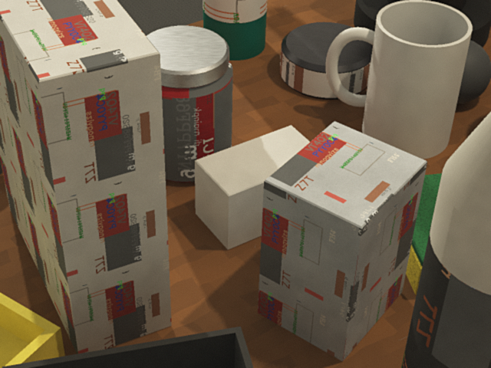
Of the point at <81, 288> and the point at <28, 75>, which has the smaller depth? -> point at <28, 75>
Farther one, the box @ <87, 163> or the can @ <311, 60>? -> can
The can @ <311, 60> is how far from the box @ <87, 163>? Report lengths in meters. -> 0.35
